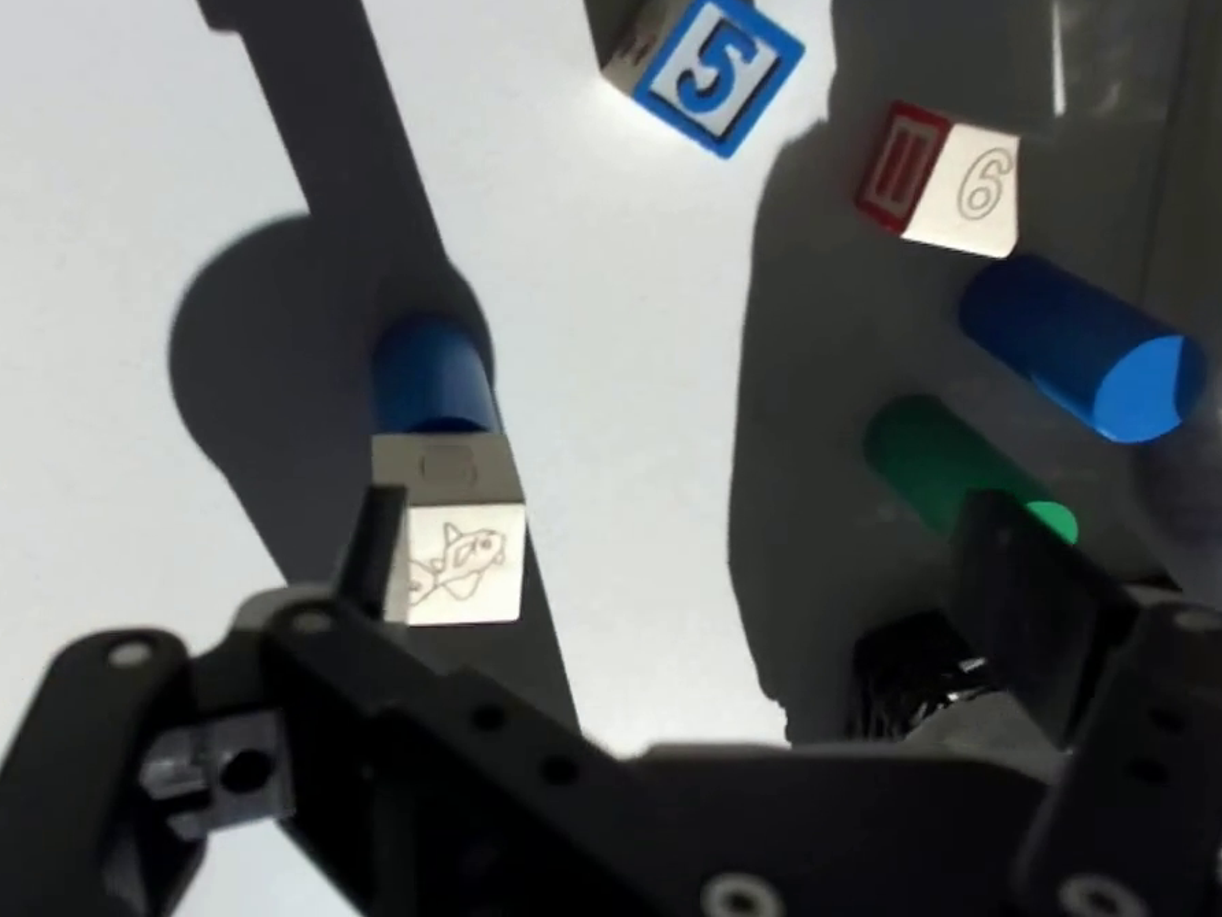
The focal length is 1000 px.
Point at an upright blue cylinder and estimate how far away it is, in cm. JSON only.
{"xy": [430, 377], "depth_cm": 24.0}
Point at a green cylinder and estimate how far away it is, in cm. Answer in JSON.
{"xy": [948, 461], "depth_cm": 27.9}
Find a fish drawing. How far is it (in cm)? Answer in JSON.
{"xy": [466, 559], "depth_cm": 20.3}
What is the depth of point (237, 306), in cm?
26.5
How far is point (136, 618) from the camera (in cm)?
30.7
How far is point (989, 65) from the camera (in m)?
0.261
